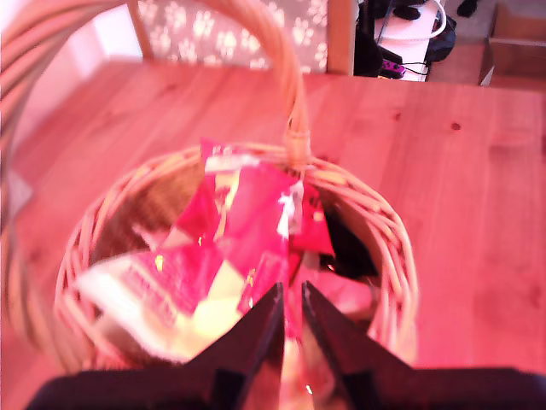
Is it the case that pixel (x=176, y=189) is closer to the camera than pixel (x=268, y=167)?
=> No
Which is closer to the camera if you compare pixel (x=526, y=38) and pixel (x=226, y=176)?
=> pixel (x=226, y=176)
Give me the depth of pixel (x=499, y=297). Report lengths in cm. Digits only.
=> 29.8
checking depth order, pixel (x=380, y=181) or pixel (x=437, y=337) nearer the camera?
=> pixel (x=437, y=337)
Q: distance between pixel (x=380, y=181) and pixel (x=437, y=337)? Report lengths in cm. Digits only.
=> 15.6
